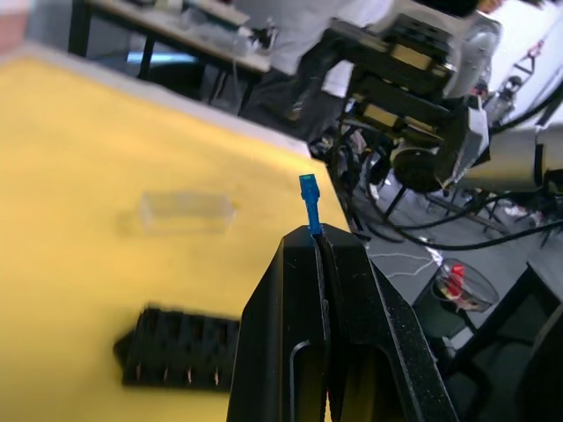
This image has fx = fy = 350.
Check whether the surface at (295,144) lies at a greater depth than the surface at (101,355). Yep
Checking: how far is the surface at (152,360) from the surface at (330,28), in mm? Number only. 216
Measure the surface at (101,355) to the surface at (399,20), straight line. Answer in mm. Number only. 266
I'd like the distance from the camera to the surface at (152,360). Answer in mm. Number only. 207
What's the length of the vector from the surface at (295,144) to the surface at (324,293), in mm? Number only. 650
